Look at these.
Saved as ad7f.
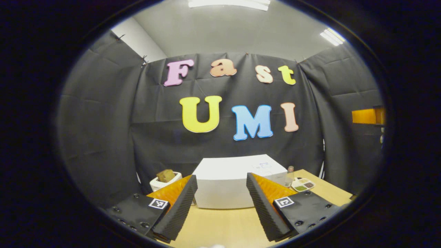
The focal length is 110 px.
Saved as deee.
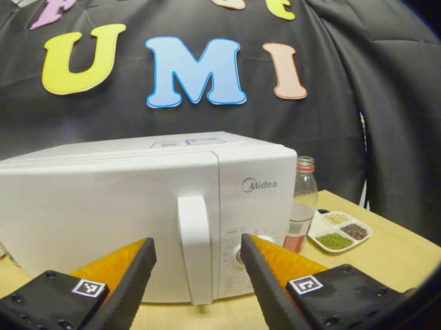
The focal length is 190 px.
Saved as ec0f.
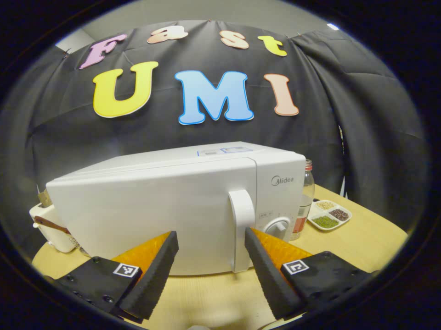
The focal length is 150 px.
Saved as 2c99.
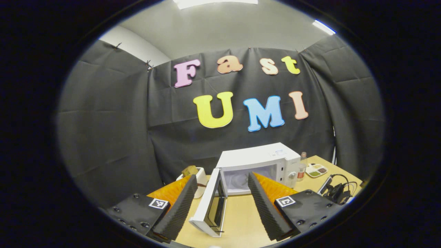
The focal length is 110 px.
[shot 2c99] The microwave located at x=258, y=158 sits 534 mm from the camera.
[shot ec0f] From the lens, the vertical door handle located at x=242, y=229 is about 146 mm away.
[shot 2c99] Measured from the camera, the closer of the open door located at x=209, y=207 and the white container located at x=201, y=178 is the open door.
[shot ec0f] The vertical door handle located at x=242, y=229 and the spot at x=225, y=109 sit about 638 mm from each other.
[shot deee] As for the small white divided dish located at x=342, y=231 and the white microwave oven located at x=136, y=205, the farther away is the small white divided dish.
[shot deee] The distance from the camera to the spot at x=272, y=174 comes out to 175 mm.
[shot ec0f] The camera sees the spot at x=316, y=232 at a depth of 331 mm.
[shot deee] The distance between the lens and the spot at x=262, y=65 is 690 mm.
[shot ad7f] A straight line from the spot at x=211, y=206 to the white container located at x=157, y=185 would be 315 mm long.
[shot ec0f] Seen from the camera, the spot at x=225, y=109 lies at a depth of 656 mm.
